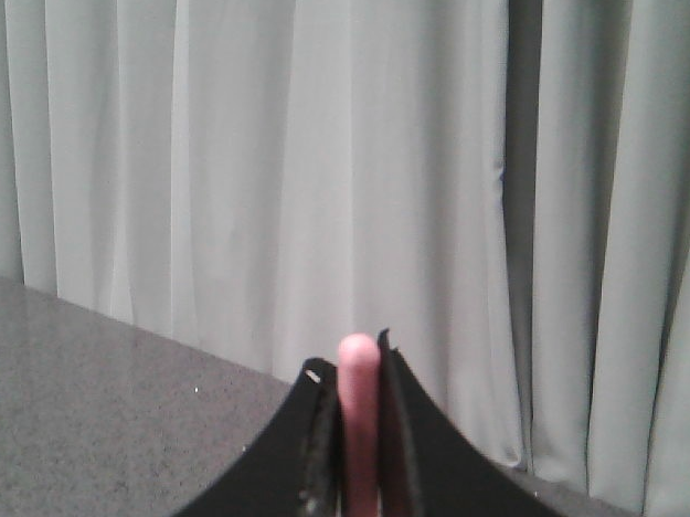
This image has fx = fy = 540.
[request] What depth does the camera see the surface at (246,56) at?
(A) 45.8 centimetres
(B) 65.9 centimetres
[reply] (B) 65.9 centimetres
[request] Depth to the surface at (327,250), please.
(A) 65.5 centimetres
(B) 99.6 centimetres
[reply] (A) 65.5 centimetres
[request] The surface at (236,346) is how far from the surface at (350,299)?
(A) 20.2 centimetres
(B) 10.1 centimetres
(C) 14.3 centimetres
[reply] (A) 20.2 centimetres
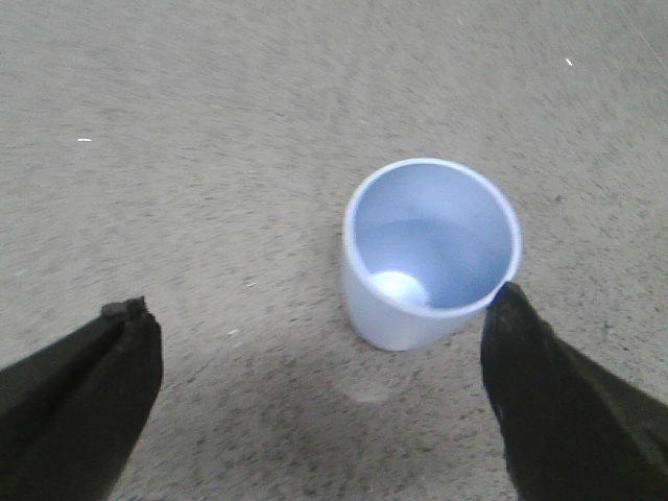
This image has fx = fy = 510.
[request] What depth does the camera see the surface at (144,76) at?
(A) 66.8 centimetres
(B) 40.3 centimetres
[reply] (B) 40.3 centimetres
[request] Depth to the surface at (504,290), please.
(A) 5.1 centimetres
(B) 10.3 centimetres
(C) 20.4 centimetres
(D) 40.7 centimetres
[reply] (B) 10.3 centimetres
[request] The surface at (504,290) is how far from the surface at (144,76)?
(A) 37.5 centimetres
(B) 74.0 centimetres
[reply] (A) 37.5 centimetres
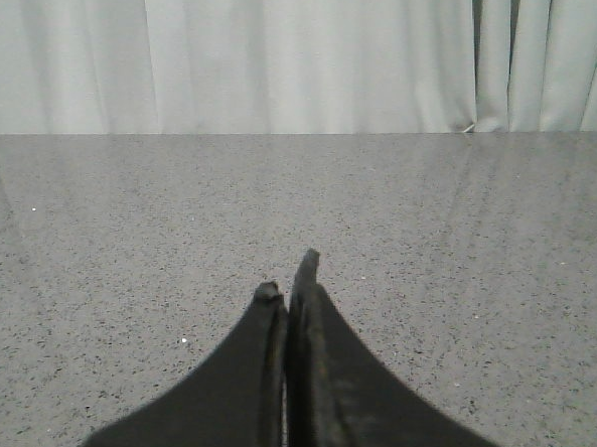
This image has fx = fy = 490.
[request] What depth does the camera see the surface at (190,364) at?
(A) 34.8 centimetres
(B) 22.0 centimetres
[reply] (A) 34.8 centimetres
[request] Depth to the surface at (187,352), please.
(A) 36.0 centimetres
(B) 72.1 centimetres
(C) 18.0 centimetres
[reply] (A) 36.0 centimetres
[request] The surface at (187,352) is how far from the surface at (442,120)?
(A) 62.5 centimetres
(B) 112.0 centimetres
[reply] (A) 62.5 centimetres
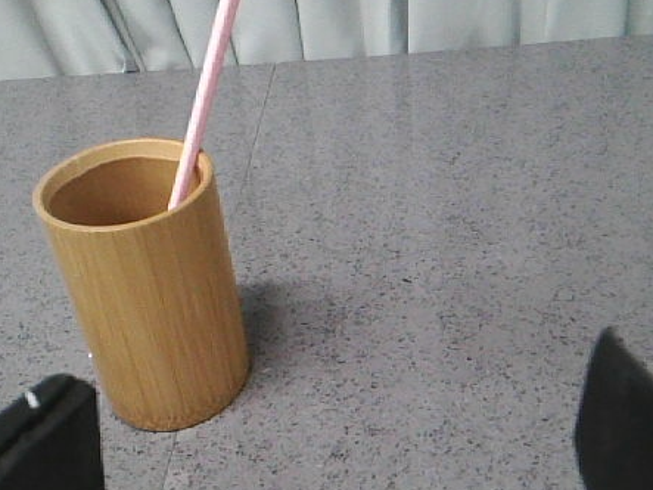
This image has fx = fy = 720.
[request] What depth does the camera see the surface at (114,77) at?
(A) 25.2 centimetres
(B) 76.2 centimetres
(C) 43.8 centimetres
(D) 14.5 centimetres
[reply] (B) 76.2 centimetres
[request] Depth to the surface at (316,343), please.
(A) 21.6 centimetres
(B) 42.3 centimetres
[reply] (B) 42.3 centimetres
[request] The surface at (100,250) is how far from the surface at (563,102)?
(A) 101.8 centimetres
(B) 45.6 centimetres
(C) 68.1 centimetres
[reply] (B) 45.6 centimetres
